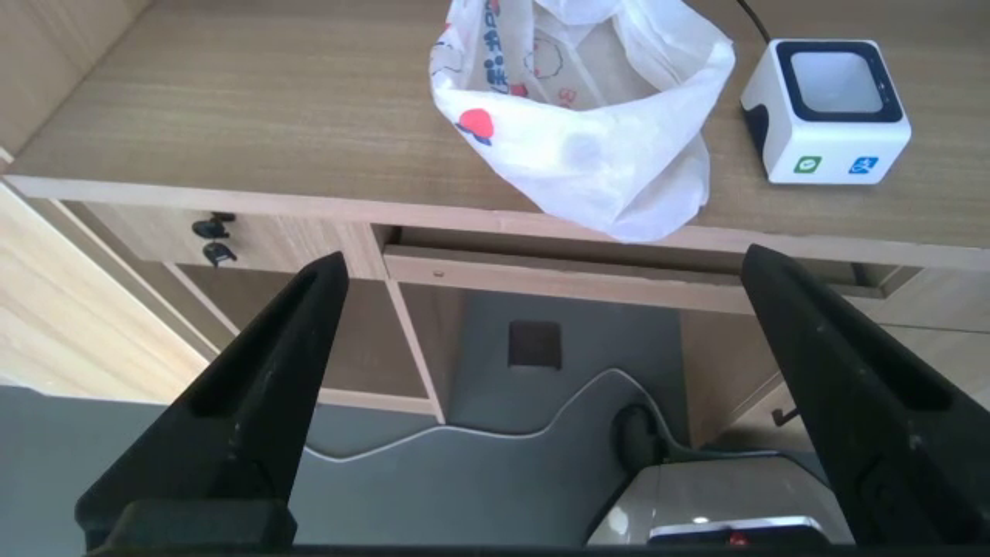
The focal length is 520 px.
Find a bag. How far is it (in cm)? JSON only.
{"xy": [587, 93], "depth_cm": 51.2}
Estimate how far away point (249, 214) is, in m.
0.491
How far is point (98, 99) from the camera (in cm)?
51.1
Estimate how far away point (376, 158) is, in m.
0.465
